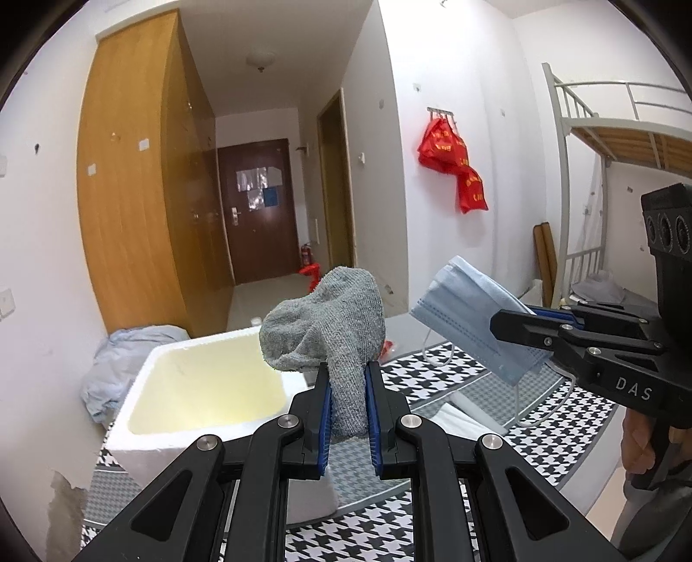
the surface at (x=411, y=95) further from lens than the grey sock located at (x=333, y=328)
yes

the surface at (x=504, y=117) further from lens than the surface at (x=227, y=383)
yes

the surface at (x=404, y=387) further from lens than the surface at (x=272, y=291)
no

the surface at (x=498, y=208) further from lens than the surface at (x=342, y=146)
no

